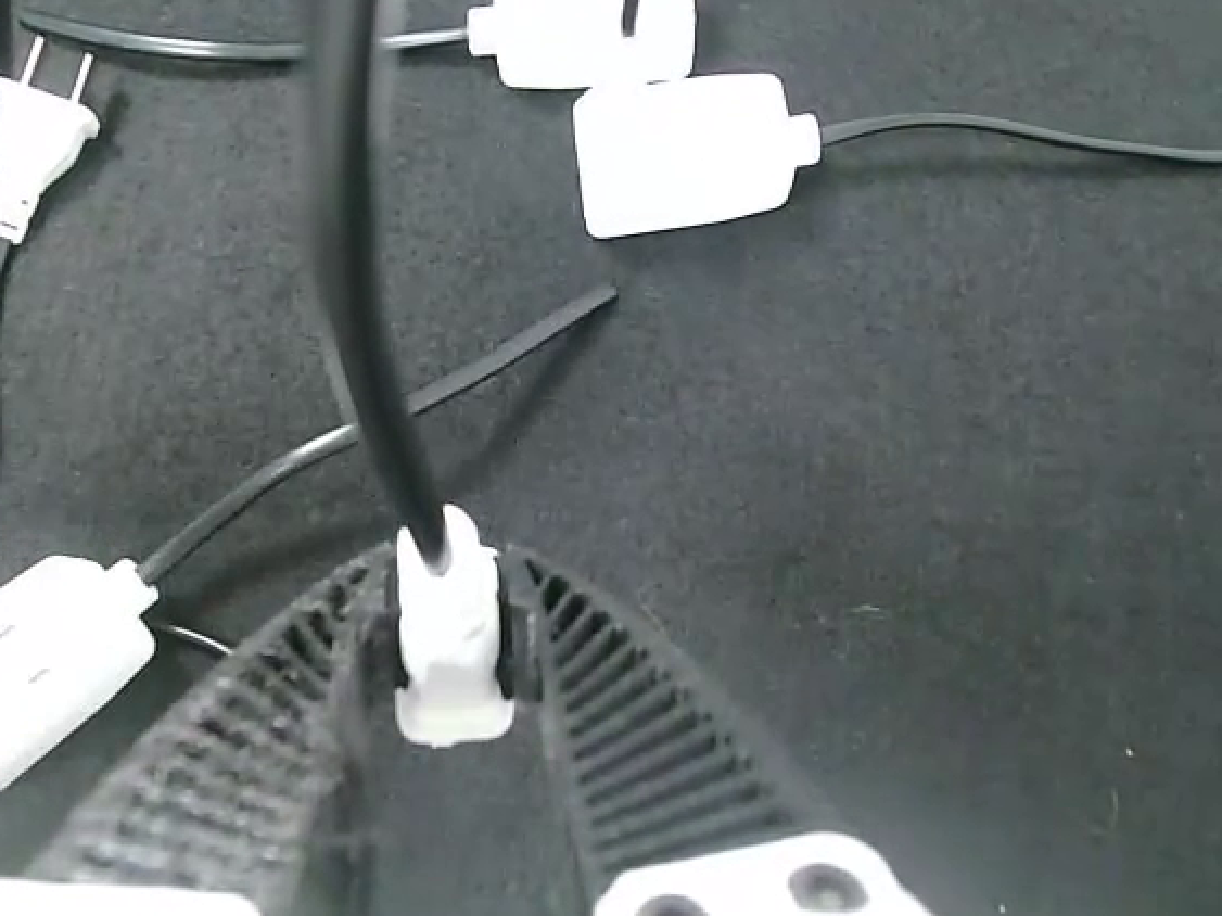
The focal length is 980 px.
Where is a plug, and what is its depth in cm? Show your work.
Position in the image: (443, 632)
Endpoints: (400, 630), (497, 620)
Size in pixels = √((497 - 400)² + (630 - 620)²) = 98 px
Actual size ≈ 1.2 cm
Depth = focal length · actual size / size in pixels = 980 · 1.2 / 98 = 12.0 cm
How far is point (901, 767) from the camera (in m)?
0.20
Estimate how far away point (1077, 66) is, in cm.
24.0
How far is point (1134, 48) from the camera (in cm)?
24.0
